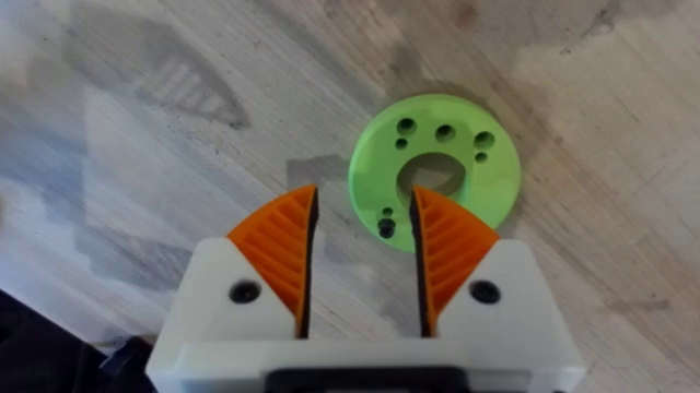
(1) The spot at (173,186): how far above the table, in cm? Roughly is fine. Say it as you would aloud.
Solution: zero centimetres
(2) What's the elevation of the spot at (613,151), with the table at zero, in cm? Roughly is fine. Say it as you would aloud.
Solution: zero centimetres
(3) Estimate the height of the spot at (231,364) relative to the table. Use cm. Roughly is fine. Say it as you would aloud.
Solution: sixteen centimetres
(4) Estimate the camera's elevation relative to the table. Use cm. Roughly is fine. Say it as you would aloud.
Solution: twenty-two centimetres
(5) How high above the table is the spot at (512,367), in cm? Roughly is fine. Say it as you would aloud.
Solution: fifteen centimetres
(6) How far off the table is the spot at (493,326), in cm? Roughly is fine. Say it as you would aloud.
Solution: fourteen centimetres
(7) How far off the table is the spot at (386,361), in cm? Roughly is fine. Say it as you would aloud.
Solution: sixteen centimetres
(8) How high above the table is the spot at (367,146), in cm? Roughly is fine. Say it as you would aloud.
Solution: two centimetres
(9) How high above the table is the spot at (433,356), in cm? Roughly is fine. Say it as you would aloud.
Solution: fifteen centimetres
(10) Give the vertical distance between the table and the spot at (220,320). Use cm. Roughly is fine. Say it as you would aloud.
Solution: fourteen centimetres
